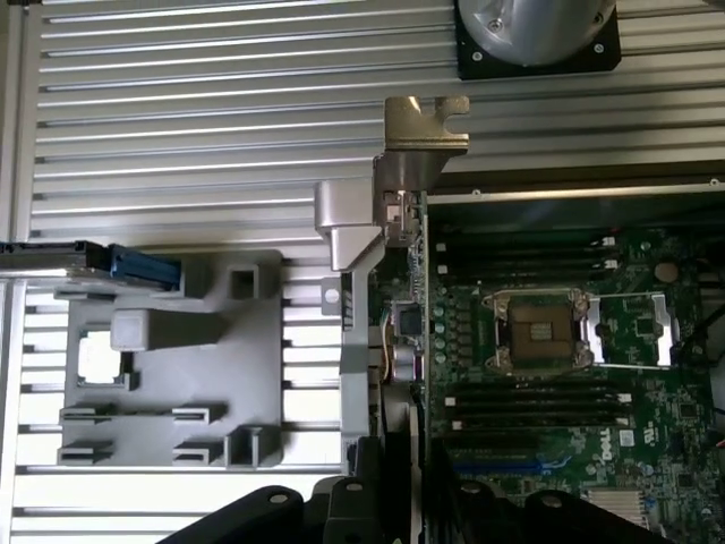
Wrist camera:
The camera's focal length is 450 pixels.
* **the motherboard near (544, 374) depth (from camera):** 395 millimeters
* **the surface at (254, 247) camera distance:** 450 millimeters
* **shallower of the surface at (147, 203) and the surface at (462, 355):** The surface at (462, 355)
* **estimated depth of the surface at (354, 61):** 467 millimeters
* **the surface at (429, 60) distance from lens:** 460 millimeters
